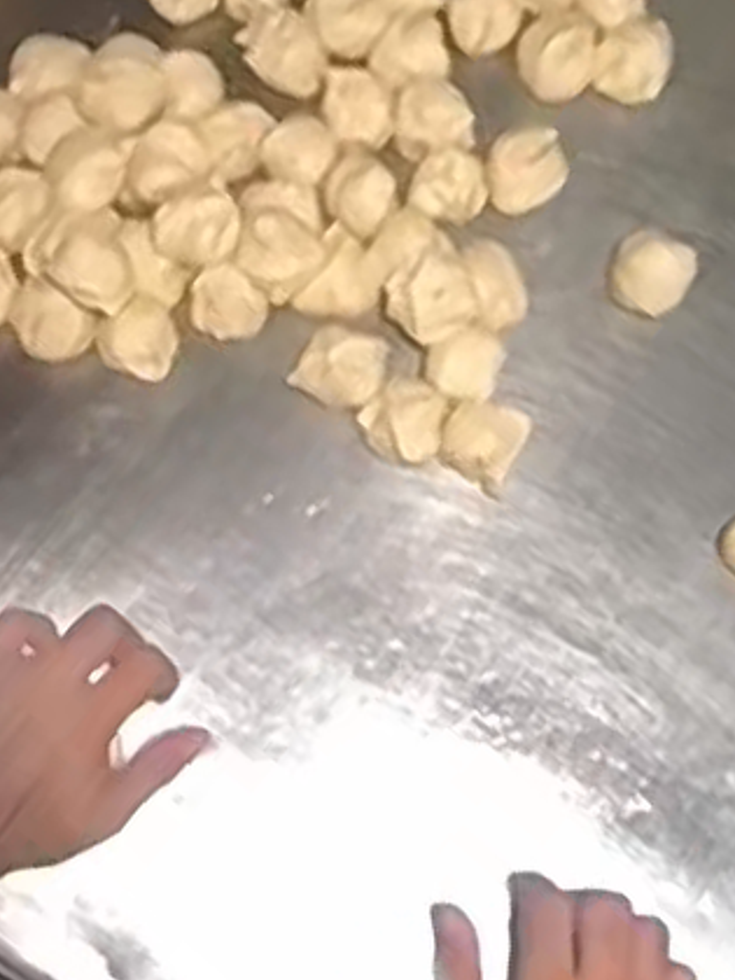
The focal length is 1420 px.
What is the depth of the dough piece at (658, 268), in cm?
76.5
